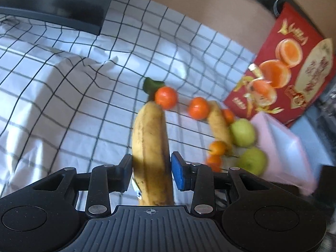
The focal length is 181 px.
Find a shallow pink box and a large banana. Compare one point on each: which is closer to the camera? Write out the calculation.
Shallow pink box: at (284, 145), depth ≈ 44.1 cm
Large banana: at (151, 142), depth ≈ 13.6 cm
Depths: 13.6 < 44.1
Closer: large banana
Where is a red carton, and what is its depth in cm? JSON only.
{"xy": [287, 68], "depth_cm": 34.8}
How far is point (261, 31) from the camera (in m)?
0.392
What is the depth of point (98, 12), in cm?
27.0
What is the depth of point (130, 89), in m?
0.367
